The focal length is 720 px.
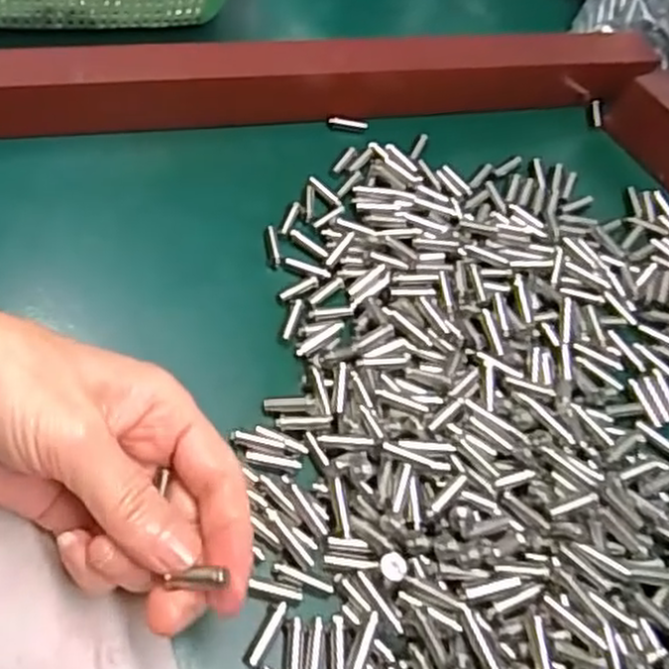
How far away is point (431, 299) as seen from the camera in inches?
13.59

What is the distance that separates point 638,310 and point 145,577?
262 millimetres

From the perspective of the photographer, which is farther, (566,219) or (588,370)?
(566,219)

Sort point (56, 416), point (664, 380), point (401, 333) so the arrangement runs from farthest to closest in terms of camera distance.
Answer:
point (664, 380) > point (401, 333) > point (56, 416)

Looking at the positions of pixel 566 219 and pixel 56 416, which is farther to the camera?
pixel 566 219

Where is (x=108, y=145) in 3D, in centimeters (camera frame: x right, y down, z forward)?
(-11.6, -9.7, 34.8)

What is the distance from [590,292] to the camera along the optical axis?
1.238 ft

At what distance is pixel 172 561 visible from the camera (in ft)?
0.732

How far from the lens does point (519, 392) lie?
1.092 ft

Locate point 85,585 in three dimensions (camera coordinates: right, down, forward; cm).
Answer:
(-7.8, 7.3, 23.2)

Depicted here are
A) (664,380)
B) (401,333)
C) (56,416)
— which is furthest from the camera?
(664,380)

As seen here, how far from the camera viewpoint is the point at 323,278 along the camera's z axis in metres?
0.340

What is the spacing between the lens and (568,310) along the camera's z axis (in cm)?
36.7

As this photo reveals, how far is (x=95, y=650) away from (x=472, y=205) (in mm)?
261

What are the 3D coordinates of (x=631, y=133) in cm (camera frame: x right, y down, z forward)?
(16.6, -12.0, 44.1)

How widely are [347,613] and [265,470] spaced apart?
52 millimetres

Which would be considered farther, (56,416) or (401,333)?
(401,333)

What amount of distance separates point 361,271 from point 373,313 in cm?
2.3

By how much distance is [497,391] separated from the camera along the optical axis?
33.4cm

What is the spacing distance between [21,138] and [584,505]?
28.8 cm

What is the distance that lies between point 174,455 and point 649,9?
396 mm

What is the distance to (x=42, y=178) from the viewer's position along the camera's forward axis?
324mm

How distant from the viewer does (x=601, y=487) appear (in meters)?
0.321
